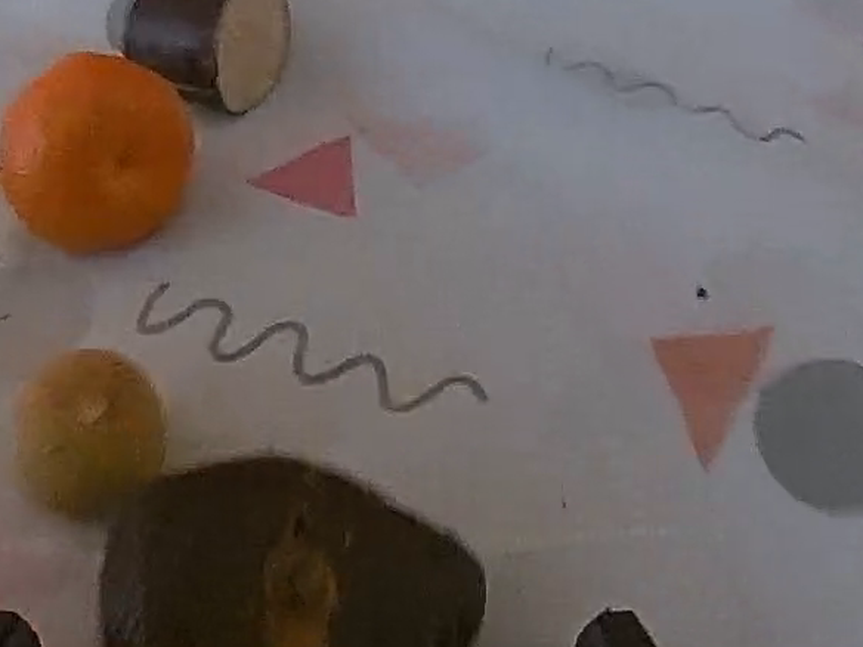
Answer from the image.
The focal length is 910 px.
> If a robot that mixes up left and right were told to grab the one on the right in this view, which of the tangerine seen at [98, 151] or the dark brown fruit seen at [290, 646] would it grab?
the tangerine
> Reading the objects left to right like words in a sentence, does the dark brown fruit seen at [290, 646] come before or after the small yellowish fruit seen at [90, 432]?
after
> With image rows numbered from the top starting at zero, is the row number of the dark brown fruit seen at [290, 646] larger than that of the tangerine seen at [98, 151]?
yes
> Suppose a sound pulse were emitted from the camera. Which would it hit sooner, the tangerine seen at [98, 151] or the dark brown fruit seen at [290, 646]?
the dark brown fruit
